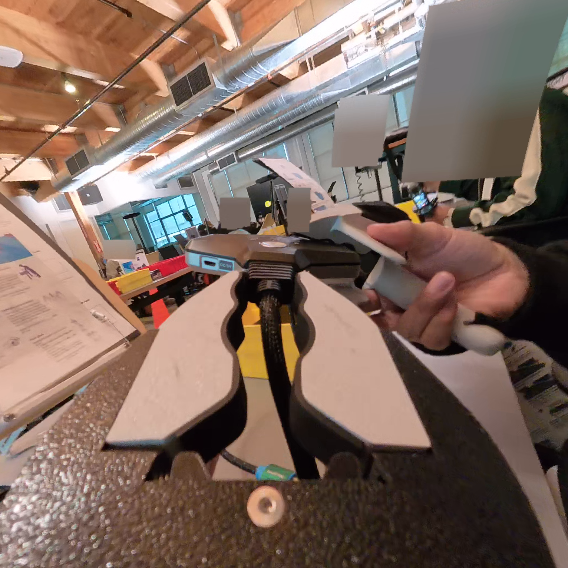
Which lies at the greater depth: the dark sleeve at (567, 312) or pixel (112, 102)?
pixel (112, 102)
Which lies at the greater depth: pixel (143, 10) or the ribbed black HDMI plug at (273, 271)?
pixel (143, 10)
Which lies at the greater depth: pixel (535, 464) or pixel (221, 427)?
pixel (535, 464)
